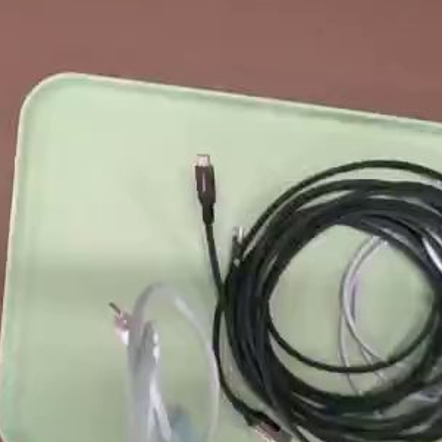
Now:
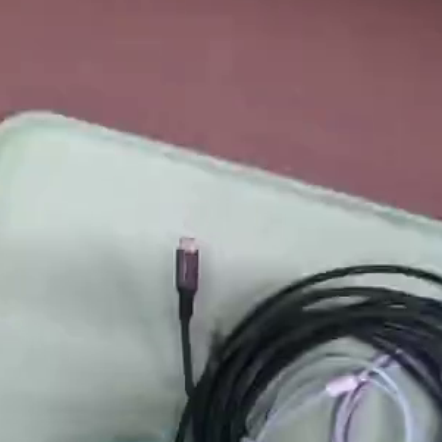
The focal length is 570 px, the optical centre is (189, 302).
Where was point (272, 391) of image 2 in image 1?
[287, 279]
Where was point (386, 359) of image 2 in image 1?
[377, 238]
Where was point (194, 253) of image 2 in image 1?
[210, 167]
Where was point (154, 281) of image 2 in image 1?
[178, 196]
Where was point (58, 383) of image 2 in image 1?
[110, 297]
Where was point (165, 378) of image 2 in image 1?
[197, 277]
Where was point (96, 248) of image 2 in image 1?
[126, 180]
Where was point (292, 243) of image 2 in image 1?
[288, 153]
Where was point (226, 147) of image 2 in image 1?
[223, 80]
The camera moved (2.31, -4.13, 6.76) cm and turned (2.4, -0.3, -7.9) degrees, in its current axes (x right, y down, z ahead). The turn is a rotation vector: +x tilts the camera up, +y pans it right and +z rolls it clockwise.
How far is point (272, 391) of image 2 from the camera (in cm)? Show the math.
Match in image 1: (287, 279)
Lens distortion: small
With the camera's turn undone = (287, 279) rotated by (-2.4, 0.3, 7.9) degrees = (291, 317)
Disparity in y = 317 - 391 = -74 px
Pixels from centre = 317 - 302 = 15 px
Depth = (focal length · move down - pixels from centre · move ahead) / disparity = (570 · (-4.13) - 15 · 6.76) / (-74) = (-2354.1 - 101.4) / (-74) = -2455.5 / (-74) = 33.2 cm
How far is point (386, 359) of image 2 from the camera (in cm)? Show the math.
Match in image 1: (377, 238)
Lens distortion: small
With the camera's turn undone = (377, 238) rotated by (-2.4, 0.3, 7.9) degrees = (385, 288)
Disparity in y = 288 - 359 = -71 px
Pixels from centre = 288 - 302 = -14 px
Depth = (focal length · move down - pixels from centre · move ahead) / disparity = (570 · (-4.13) - (-14) · 6.76) / (-71) = (-2354.1 - (-94.64)) / (-71) = -2259.46 / (-71) = 31.8 cm
